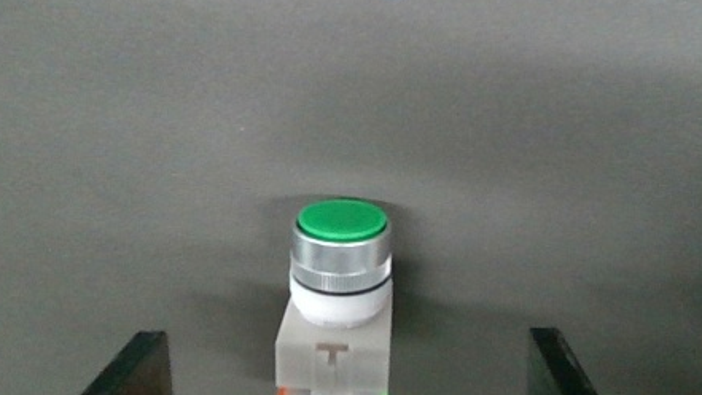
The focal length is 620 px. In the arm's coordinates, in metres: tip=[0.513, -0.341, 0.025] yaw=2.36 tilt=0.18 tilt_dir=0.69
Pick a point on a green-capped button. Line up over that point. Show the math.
Green-capped button: pixel (339, 306)
Going straight down, the gripper lands at: (351, 370)
Gap right in the image ≈ -0.002 m
Gap up in the image ≈ 0.018 m
Image right, in the arm's axes = (cos(yaw), sin(yaw)) = (cos(2.36), sin(2.36)) = (-0.710, 0.704)
Image up, in the arm's axes = (-sin(yaw), cos(yaw)) = (-0.704, -0.710)
Move = gap right × image right + gap up × image up = -0.002 × (-0.710, 0.704) + 0.018 × (-0.704, -0.710) = (-0.011, -0.014) m
Goal = tip + move = (0.513, -0.341) + (-0.011, -0.014) = (0.502, -0.355) m
Length of the move = √((-0.011)² + (-0.014)²) = 0.018 m
Already lined up (within 0.02 m)? 0.018 < 0.02, so yes
